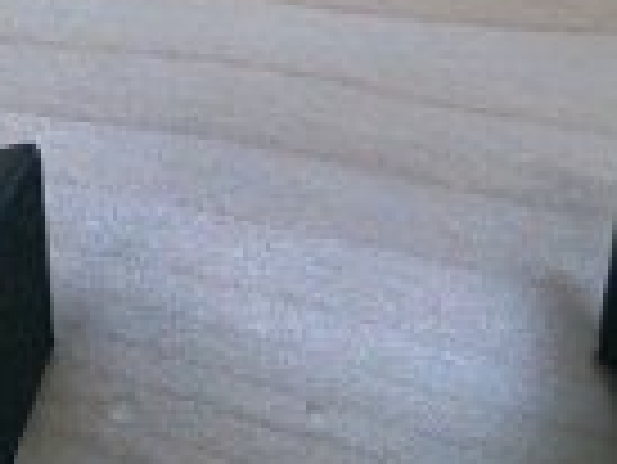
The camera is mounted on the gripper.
Compute the depth of the spot at (344, 250) in camera coordinates.
A) 8.0 inches
B) 14.5 inches
C) 4.4 inches
D) 26.4 inches
Answer: C
Find the distance between the spot at (484, 24) and the camera.
A) 5.0 inches
B) 9.9 inches
C) 2.5 inches
Answer: A
I want to know how far the spot at (434, 331) is from the camera.
A) 2.4 inches
B) 1.4 inches
C) 4.3 inches
D) 0.8 inches
Answer: C
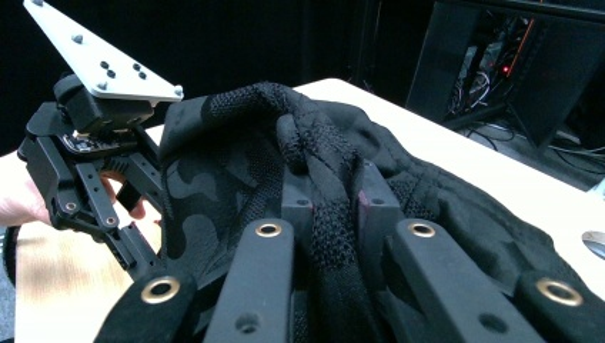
Compute the depth of the spot at (444, 156) in camera coordinates.
A) 18.3 inches
B) 10.6 inches
Answer: A
Find the distance between the spot at (84, 273) and the camera.
A) 12.0 inches
B) 8.5 inches
C) 17.0 inches
D) 6.0 inches
Answer: A
I want to know how far the spot at (405, 107) is from the camera.
A) 54.1 inches
B) 85.7 inches
Answer: A
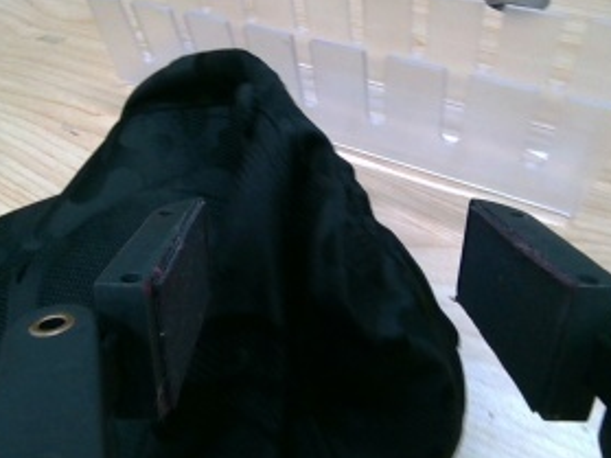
Compute the depth of the spot at (49, 44) in camera coordinates.
A) 31.6 inches
B) 14.5 inches
C) 68.4 inches
Answer: B
Find the distance between the spot at (482, 123) and the camera.
A) 22.0 inches
B) 35.4 inches
C) 13.6 inches
D) 8.5 inches
Answer: D
I want to know how far the spot at (476, 338) is from the camera.
A) 16.1 inches
B) 7.9 inches
Answer: B
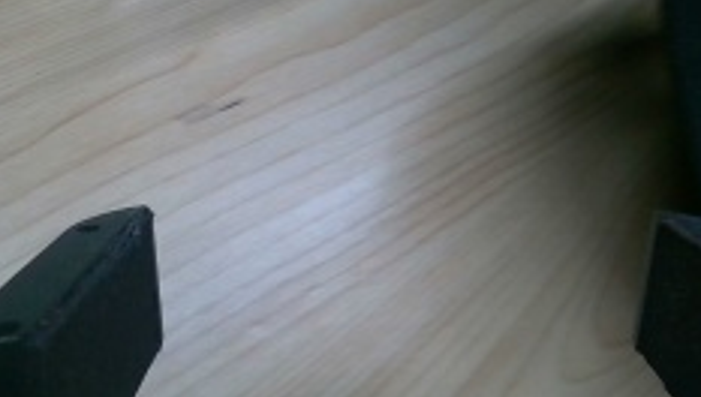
Compute the depth of the spot at (344, 212) in camera coordinates.
A) 13.2 inches
B) 6.6 inches
Answer: B
Find the distance between the spot at (362, 389) and the camera.
A) 3.9 inches
B) 5.6 inches
C) 2.7 inches
D) 1.9 inches
Answer: B
I want to know how far the spot at (248, 67) is from the camera.
A) 4.6 inches
B) 7.4 inches
Answer: B
